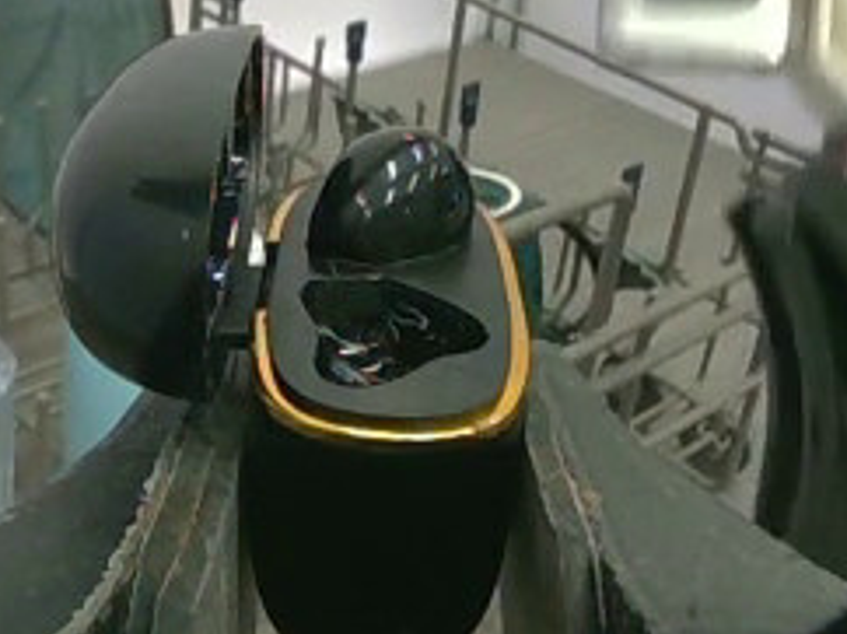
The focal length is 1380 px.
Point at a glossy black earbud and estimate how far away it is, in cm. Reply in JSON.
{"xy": [407, 190], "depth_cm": 12.6}
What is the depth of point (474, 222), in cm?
12.9
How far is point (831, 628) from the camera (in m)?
0.041
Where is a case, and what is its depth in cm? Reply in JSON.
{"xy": [379, 558], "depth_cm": 11.0}
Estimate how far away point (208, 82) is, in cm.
11.2
